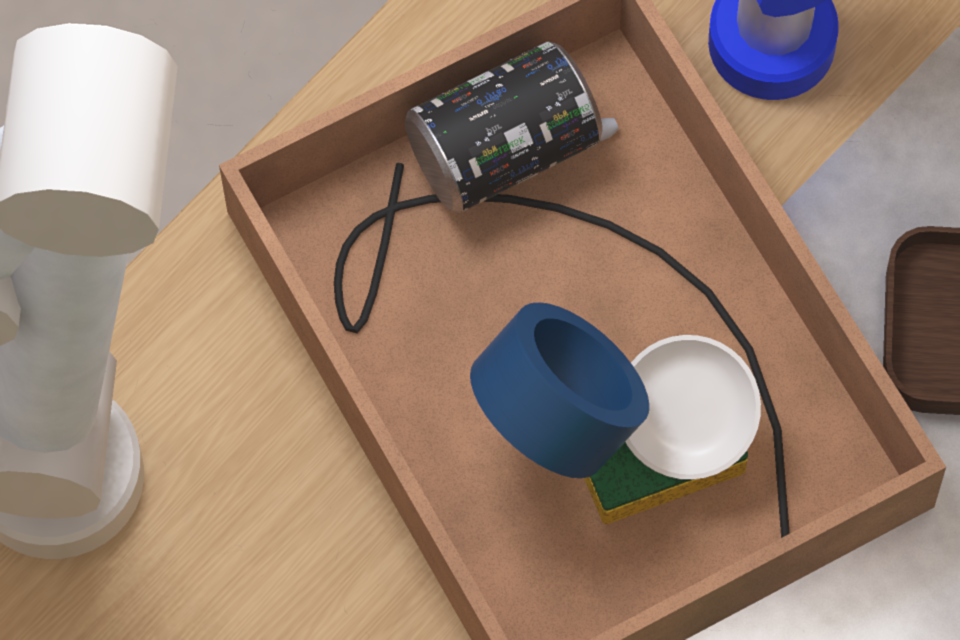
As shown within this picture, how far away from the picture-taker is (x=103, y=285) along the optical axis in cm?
209.3

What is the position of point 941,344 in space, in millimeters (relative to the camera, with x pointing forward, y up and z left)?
(2488, -16, -298)

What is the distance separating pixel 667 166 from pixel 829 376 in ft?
0.591

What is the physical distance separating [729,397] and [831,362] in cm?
9.2

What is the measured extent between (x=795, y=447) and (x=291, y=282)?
0.339m

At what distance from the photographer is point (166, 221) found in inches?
129.28

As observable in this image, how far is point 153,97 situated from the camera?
1.962 m

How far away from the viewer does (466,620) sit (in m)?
2.399

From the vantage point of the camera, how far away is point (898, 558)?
243.7 cm

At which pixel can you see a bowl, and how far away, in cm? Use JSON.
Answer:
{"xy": [695, 407], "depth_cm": 242.4}

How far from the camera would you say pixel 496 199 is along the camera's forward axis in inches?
99.40

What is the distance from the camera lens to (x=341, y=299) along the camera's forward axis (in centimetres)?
249.9

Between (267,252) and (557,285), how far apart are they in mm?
196

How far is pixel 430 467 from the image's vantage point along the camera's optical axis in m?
2.460

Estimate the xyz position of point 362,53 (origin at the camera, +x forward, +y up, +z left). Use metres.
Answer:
(2.577, 0.178, 0.079)
